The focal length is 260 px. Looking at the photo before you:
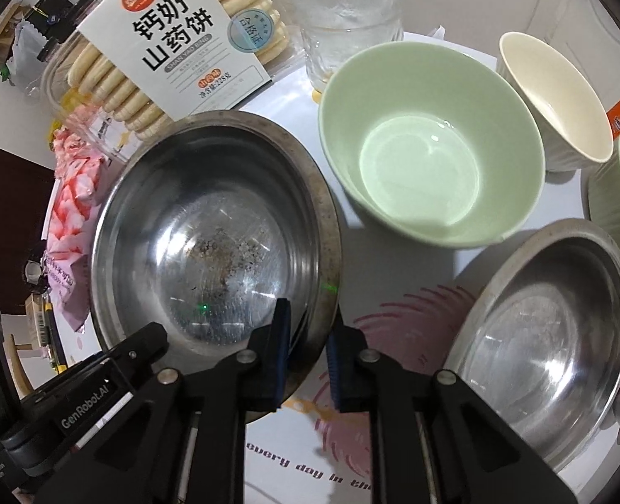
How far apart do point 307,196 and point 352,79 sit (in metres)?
0.071

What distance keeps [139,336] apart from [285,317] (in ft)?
0.347

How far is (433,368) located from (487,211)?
9.8 cm

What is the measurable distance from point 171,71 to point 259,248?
0.472 ft

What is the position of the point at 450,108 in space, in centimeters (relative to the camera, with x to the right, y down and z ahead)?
(9.0, -9.1, 12.5)

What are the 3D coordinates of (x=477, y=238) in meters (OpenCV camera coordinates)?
(0.068, -0.005, 0.087)

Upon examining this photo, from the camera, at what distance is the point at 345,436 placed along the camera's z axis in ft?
0.449

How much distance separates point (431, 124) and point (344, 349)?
6.06 inches

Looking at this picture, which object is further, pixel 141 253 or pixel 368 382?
pixel 141 253

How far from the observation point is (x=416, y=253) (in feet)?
0.470

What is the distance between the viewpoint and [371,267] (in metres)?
0.148

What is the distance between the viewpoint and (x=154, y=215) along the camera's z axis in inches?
6.39

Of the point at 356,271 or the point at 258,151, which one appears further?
the point at 356,271

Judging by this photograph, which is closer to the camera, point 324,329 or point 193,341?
point 324,329

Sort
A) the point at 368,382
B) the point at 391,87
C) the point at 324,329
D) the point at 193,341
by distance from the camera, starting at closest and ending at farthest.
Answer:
the point at 368,382, the point at 324,329, the point at 391,87, the point at 193,341

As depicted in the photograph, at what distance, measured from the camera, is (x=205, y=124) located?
0.124 metres

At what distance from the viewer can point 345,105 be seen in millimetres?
116

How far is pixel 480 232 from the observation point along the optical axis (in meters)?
0.097

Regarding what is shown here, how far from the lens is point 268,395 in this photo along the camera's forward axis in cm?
6.6

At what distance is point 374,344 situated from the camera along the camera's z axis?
0.142 metres

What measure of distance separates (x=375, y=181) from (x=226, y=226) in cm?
10.2

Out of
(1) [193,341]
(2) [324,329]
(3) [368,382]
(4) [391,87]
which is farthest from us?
(1) [193,341]

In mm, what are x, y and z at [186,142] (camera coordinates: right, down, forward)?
(-76, -67, 134)
